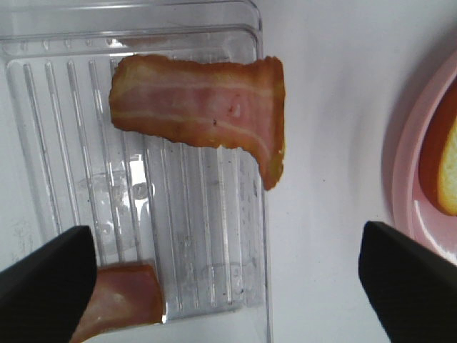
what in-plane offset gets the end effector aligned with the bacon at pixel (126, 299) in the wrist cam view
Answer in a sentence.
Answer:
The lateral and vertical move bringing the gripper in line with the bacon at pixel (126, 299) is 6.2 cm left and 9.0 cm down.
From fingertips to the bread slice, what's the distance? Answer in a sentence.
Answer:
Right now, the bread slice is 16.1 cm from the gripper tips.
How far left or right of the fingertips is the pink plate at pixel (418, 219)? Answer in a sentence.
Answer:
The TCP must translate sideways to align with the pink plate, by 12.8 cm right.
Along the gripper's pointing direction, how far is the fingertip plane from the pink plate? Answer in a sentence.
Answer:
The along-axis distance from the fingertips to the pink plate works out to 10.2 cm.
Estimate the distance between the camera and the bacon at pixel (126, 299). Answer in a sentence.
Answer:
The bacon at pixel (126, 299) lies at roughly 22.2 cm from the camera.
